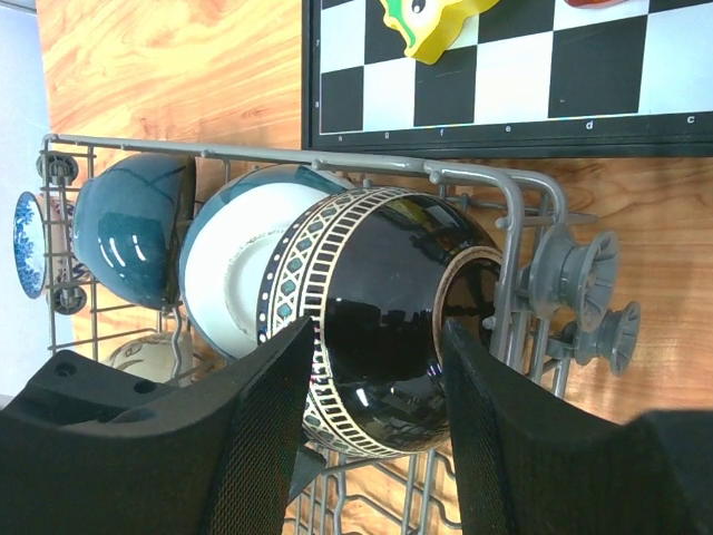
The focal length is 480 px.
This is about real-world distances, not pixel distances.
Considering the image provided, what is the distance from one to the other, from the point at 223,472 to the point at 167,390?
0.511ft

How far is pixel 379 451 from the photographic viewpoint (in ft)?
0.55

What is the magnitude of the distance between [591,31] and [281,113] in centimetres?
22.2

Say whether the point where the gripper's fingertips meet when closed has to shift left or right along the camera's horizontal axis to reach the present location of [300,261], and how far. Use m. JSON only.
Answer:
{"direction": "left", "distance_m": 0.025}

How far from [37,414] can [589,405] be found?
0.24 m

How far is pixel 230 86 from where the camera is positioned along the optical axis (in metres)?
0.39

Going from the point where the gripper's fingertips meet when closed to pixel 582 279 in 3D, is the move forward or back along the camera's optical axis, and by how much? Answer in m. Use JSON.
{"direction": "back", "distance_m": 0.018}

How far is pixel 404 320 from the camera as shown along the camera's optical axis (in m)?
0.15

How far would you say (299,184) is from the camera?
22.8cm

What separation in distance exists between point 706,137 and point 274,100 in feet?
0.91

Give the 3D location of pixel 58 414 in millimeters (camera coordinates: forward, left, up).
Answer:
(200, 118, -58)

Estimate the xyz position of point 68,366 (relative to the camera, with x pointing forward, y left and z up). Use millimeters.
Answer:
(209, 119, -41)

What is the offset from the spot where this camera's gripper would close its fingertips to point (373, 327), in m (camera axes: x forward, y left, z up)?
(0.004, 0.001, 0.000)

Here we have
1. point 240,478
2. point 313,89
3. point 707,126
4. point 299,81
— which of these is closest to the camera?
point 240,478

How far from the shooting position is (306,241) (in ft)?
0.56

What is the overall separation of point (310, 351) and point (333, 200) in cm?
7.3

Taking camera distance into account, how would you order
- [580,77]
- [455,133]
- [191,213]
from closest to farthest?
[580,77], [455,133], [191,213]

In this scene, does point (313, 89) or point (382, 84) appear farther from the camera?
point (313, 89)

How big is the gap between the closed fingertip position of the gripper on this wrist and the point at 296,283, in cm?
3.3

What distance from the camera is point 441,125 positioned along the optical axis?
0.765 ft

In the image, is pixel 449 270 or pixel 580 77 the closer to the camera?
pixel 449 270

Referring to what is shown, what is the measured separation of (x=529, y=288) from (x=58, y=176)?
1.482ft

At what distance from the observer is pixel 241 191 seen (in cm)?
23.1

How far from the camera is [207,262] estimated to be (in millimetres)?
229

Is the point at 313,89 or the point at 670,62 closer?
the point at 670,62

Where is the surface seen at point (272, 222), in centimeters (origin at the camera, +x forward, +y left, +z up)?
(22.3, 3.8, 2.1)

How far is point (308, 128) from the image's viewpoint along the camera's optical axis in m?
0.30
